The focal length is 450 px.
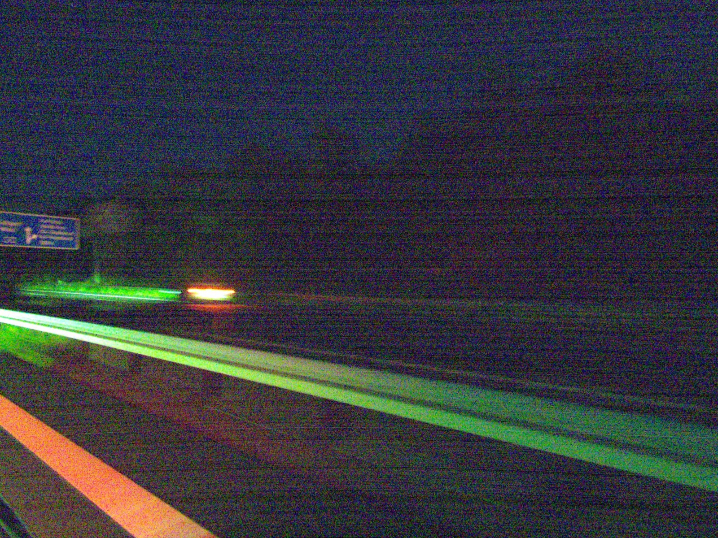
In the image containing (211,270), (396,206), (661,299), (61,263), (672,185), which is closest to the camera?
(661,299)

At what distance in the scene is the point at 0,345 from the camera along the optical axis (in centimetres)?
957

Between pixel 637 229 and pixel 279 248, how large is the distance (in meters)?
26.3

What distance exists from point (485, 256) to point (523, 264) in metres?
2.37

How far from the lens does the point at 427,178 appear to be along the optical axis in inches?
1128

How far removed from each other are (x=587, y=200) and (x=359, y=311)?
1294cm

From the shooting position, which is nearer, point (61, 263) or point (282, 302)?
point (282, 302)

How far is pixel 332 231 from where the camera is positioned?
34.7 metres

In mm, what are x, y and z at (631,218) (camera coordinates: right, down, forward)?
(13299, -2423, 22563)

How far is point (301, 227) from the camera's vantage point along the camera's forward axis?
37.1m

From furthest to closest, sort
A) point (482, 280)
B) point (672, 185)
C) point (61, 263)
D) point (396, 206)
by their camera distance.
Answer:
point (61, 263) > point (396, 206) > point (482, 280) > point (672, 185)

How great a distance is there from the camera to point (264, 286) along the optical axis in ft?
133

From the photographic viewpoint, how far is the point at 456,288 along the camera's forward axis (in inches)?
1104

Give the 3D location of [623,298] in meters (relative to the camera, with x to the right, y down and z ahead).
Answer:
(12.85, 1.38, 22.50)

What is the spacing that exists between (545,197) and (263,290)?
24201 millimetres

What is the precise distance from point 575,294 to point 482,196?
785cm

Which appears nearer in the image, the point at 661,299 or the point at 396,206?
the point at 661,299

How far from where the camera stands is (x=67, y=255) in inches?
2580

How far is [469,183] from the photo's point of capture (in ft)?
89.3

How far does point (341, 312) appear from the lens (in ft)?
79.4

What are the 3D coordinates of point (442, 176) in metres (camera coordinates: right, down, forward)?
(5.03, -5.43, 27.39)

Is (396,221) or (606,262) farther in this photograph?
(396,221)

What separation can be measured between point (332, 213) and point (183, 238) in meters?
25.6
